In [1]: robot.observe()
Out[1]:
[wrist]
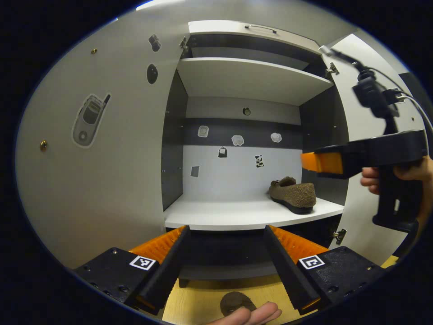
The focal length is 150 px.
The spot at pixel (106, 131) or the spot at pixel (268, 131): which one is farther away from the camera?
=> spot at pixel (268, 131)
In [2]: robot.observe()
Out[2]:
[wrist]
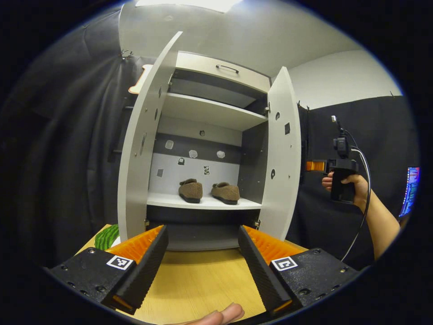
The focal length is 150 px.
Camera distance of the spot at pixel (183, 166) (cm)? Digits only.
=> 73.7
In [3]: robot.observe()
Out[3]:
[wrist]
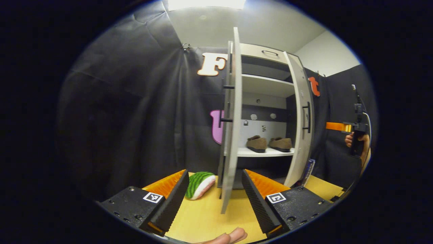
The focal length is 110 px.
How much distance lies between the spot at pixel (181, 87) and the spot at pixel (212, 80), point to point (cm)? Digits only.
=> 25.4
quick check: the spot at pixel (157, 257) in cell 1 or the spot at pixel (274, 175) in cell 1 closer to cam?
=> spot at pixel (157, 257) in cell 1
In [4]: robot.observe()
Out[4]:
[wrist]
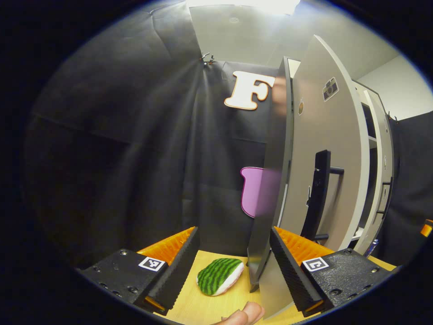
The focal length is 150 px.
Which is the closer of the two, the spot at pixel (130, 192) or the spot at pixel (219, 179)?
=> spot at pixel (130, 192)
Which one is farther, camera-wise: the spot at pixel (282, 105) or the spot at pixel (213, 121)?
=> spot at pixel (213, 121)
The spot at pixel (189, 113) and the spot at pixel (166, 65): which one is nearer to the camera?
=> spot at pixel (166, 65)
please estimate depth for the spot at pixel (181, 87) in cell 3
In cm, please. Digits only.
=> 79.9
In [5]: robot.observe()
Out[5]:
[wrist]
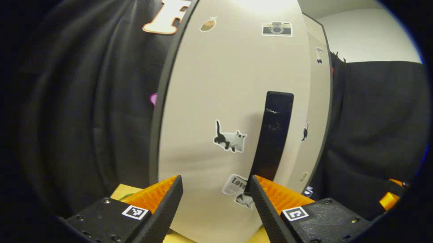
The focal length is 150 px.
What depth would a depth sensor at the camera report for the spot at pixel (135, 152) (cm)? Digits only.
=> 61.3
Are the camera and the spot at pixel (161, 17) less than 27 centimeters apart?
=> No.
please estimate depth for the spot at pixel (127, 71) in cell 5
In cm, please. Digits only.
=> 53.1
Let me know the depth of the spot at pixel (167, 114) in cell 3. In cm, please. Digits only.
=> 67.3
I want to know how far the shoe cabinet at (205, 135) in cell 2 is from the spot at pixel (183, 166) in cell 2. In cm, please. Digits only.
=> 22.8
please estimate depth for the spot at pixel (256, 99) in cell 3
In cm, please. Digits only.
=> 73.4
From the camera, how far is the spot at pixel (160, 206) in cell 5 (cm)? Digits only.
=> 8.4
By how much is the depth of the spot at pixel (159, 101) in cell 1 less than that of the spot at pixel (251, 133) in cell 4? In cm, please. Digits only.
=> 45.4
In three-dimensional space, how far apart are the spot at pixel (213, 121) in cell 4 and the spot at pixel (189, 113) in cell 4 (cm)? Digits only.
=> 13.2
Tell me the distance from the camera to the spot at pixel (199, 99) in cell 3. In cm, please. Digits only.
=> 82.4
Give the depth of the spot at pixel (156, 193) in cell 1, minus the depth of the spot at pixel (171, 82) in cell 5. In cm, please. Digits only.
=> -3.9
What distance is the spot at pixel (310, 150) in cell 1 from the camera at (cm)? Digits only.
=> 47.1
